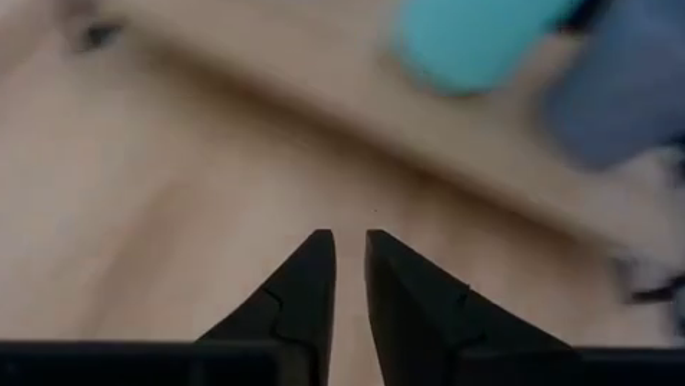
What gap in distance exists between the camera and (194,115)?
0.271 meters

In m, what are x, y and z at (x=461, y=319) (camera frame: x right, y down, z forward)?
(0.016, 0.018, 0.067)

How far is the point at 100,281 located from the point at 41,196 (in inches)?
2.09

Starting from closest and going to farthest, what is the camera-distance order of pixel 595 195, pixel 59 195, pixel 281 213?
pixel 59 195, pixel 281 213, pixel 595 195

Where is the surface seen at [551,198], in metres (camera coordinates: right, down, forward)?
(0.124, 0.003, 0.285)

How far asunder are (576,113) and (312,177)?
0.553 feet

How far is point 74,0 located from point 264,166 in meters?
0.164

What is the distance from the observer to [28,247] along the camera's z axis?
0.663ft

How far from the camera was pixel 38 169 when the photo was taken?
22.1 cm

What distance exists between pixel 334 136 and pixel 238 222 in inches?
3.62

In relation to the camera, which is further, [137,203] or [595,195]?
[595,195]

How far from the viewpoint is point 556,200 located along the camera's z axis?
28.5cm

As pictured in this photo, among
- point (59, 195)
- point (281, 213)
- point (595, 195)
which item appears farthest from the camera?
point (595, 195)

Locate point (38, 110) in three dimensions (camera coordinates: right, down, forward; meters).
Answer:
(-0.163, -0.044, 0.236)

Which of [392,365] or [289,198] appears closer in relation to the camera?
[392,365]

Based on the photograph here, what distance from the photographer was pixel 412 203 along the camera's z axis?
0.298 m

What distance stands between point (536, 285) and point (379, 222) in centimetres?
10.8

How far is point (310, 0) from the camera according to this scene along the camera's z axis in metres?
0.302

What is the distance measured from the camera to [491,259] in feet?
0.977

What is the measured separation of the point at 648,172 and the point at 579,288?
0.325ft

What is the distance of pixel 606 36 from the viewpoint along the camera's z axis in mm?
262

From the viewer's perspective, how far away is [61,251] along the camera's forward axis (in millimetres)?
207

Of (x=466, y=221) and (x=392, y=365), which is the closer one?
(x=392, y=365)
